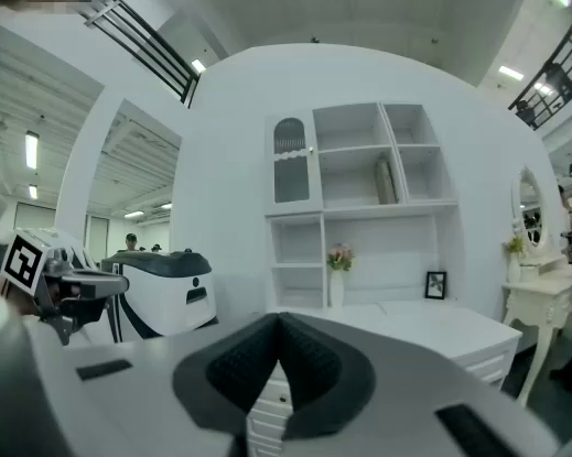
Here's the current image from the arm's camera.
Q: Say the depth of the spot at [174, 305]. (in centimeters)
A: 66.3
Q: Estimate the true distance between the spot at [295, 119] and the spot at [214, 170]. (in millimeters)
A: 827
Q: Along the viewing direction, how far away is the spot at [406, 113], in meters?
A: 0.802
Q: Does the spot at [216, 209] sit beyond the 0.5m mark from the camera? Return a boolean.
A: true
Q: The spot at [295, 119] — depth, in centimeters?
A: 88.5
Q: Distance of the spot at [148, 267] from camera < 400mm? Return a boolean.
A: false
